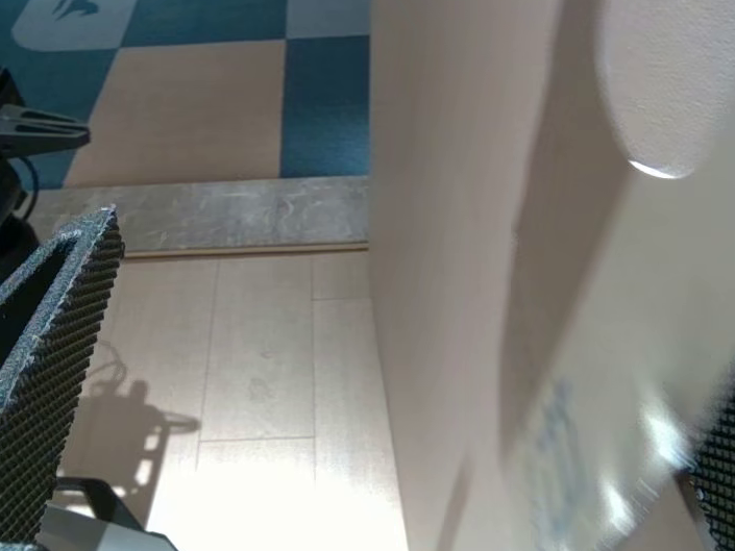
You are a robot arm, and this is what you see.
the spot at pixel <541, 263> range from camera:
335 mm
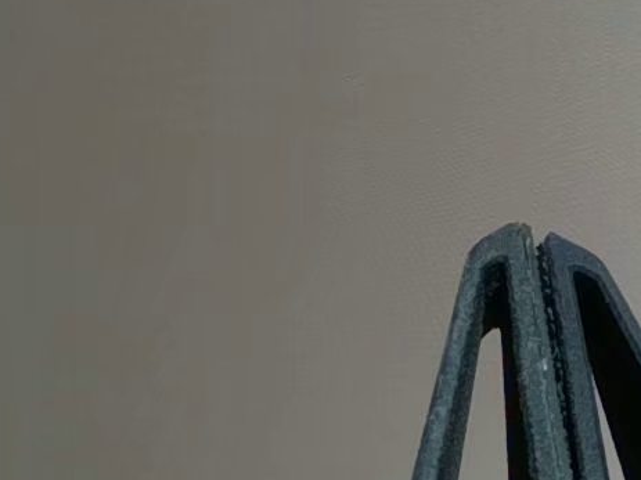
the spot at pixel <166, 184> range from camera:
450 mm
